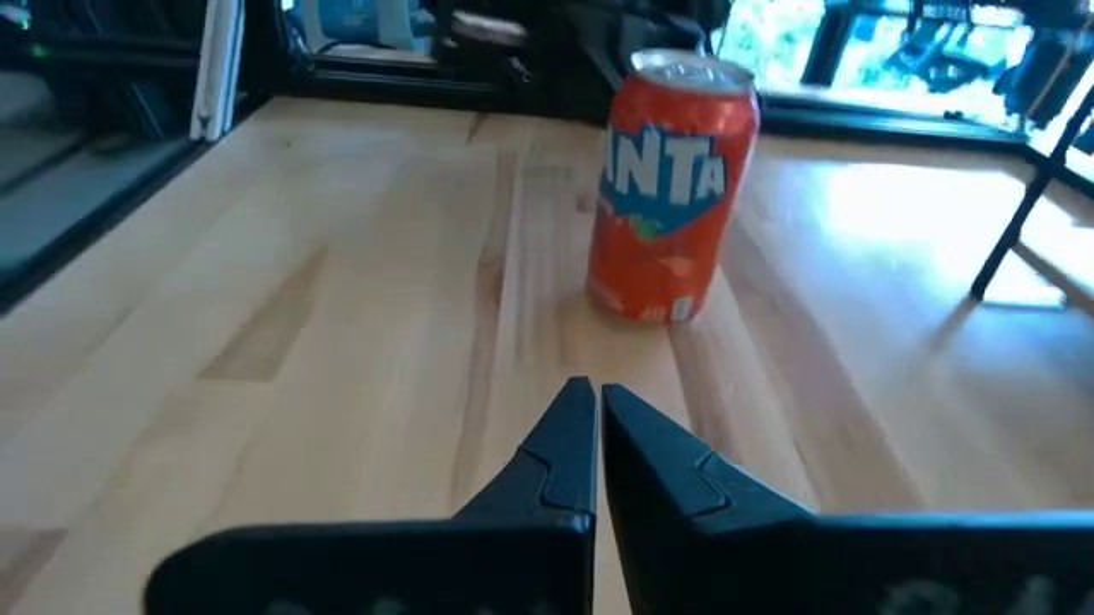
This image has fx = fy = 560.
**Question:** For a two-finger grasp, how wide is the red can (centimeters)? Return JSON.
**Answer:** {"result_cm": 6.2}

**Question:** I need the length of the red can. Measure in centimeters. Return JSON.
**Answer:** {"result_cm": 12.6}

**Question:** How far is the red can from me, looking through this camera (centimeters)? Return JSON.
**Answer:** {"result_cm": 22.3}

